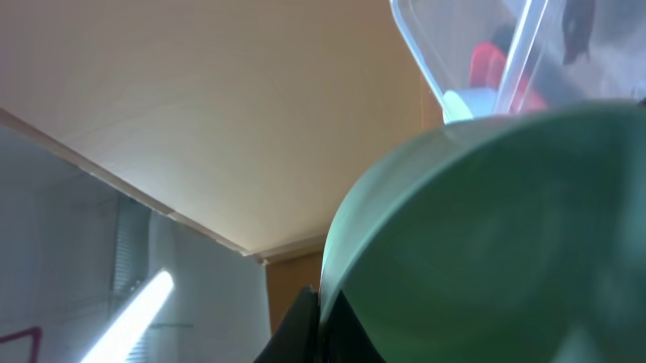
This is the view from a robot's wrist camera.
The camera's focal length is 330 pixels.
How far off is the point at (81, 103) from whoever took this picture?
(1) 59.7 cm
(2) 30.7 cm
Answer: (1)
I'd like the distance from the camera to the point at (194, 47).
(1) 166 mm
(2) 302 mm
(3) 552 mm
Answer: (3)
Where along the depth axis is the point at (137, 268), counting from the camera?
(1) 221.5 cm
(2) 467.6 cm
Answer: (1)
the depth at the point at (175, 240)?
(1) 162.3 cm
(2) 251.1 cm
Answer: (2)
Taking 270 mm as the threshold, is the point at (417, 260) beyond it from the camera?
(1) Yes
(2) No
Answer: (2)
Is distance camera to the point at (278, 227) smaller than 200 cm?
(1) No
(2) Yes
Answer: (2)
